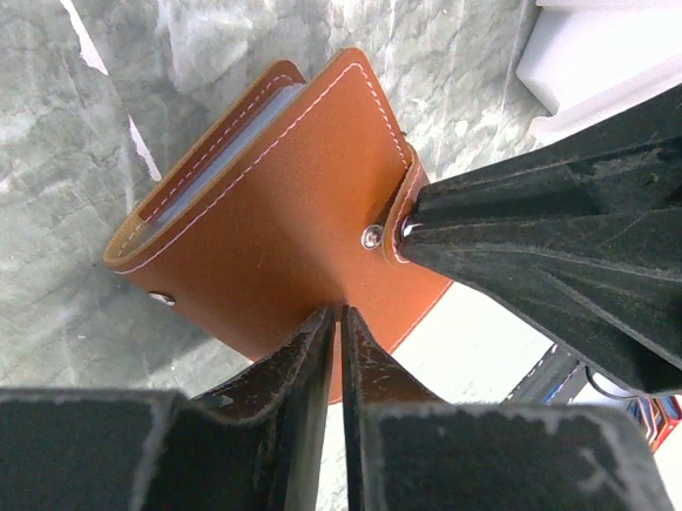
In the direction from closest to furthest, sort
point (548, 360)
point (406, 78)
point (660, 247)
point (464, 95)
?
point (660, 247)
point (406, 78)
point (464, 95)
point (548, 360)

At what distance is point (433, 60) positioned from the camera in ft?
0.535

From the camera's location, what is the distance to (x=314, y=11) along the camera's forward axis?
0.127m

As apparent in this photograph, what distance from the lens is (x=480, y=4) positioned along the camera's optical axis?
0.551 ft

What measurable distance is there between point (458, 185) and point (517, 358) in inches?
9.06

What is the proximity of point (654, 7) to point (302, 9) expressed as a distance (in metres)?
0.123

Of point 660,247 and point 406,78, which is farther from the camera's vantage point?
point 406,78

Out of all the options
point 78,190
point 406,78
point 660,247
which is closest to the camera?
point 660,247

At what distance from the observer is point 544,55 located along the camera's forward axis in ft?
0.609

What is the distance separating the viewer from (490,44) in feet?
0.589

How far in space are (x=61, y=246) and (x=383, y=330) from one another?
0.103 metres

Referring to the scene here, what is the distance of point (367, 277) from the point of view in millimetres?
149

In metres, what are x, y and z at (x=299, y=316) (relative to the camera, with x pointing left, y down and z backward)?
(0.012, 0.018, -0.138)

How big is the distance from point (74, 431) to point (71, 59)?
0.292ft

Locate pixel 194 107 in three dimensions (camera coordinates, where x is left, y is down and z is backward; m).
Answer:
(0.037, -0.037, -0.116)

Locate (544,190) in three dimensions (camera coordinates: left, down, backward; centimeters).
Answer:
(-5.2, -1.6, -11.6)

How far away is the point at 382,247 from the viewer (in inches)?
5.71

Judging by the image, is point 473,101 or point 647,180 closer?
point 647,180

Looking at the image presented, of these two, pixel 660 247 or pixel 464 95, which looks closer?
pixel 660 247

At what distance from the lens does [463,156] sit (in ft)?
0.636

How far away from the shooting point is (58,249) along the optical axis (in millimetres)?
108
